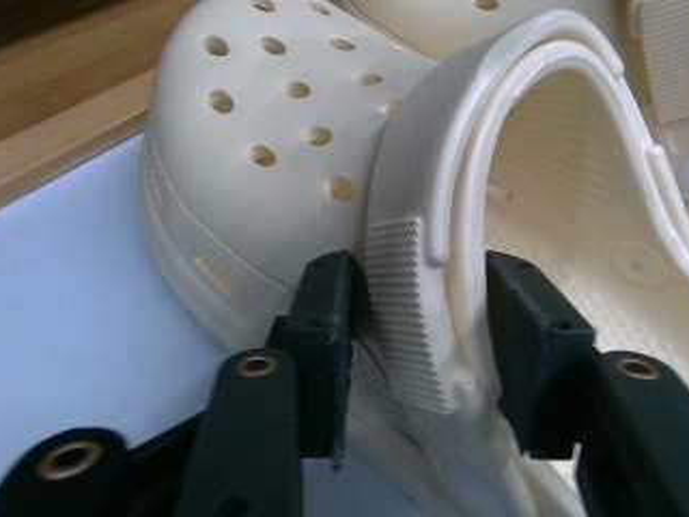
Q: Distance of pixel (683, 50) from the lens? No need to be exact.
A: It's 13 centimeters away.
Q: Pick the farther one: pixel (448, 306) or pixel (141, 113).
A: The farther one is pixel (141, 113).
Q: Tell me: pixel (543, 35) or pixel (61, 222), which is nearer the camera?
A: Pixel (543, 35) is nearer.
